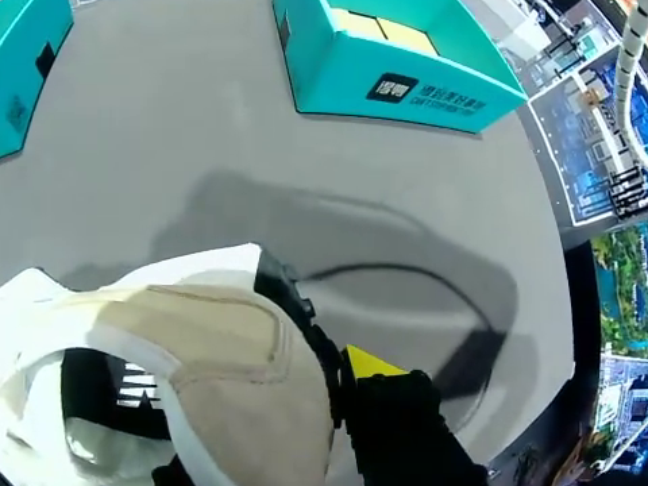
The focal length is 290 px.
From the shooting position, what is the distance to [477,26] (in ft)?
1.255

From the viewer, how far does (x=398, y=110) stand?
1.221 feet

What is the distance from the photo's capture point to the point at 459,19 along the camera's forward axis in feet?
1.352

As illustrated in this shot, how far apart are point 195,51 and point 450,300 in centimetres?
51.0

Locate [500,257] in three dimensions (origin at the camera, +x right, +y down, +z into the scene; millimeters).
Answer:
(303, 24, 425)

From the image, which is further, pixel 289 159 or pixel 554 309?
pixel 554 309

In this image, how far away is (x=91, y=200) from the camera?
0.236m

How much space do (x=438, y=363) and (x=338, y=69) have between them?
383 millimetres

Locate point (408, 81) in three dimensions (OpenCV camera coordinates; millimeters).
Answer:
(106, -201, 305)

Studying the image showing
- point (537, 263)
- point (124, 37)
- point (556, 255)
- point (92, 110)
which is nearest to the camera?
point (92, 110)

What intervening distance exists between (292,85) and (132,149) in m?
0.223

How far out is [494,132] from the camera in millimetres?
512

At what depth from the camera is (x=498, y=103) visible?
359 mm

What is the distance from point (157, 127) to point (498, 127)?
66.0 cm

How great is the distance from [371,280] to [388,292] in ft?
0.087

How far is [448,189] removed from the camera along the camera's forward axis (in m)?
0.409

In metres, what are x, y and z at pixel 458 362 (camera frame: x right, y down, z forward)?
(0.193, 0.170, 0.351)

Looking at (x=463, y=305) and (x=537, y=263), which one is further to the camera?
(x=537, y=263)

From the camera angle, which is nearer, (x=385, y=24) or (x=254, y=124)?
(x=254, y=124)

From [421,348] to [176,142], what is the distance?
39.2 cm

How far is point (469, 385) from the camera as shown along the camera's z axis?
0.351 metres

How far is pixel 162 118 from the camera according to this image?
28.3 centimetres

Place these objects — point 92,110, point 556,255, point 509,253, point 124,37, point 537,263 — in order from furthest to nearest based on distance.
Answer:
point 556,255, point 537,263, point 509,253, point 124,37, point 92,110
